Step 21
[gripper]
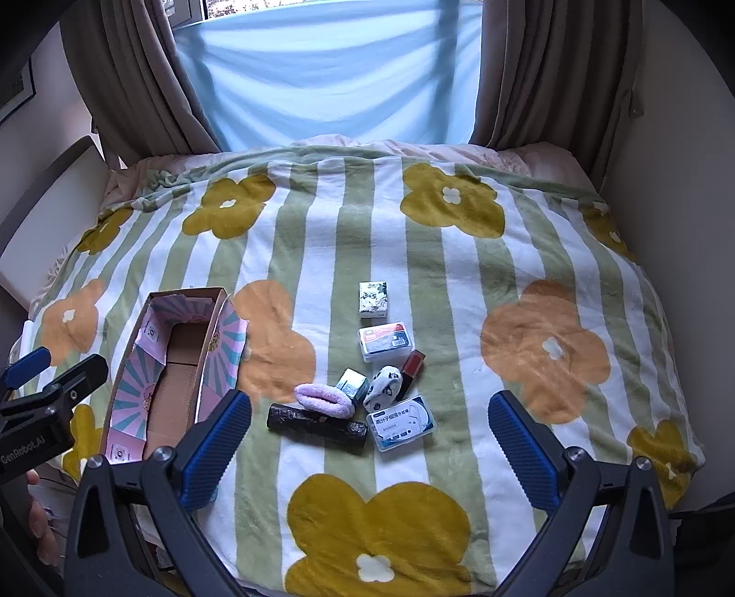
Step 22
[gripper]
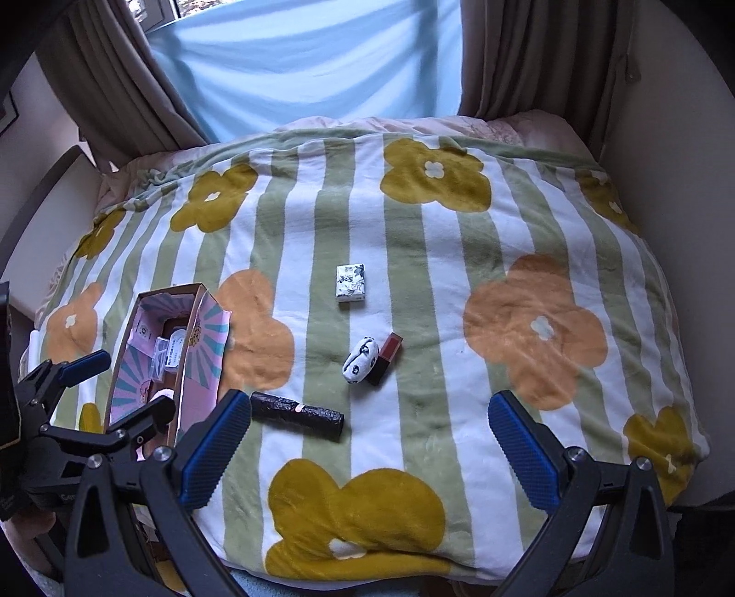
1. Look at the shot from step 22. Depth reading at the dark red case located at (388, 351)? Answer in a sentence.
Judging by eye, the dark red case located at (388, 351) is 0.420 metres from the camera.
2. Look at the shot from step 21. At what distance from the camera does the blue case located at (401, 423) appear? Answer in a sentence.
The blue case located at (401, 423) sits 0.362 metres from the camera.
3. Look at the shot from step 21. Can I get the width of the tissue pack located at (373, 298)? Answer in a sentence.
The real-world width of the tissue pack located at (373, 298) is close to 0.049 metres.
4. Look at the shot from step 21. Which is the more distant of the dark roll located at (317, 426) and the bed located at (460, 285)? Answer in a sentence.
Comparing how far the dark roll located at (317, 426) and the bed located at (460, 285) are from the camera, the farther is the bed.
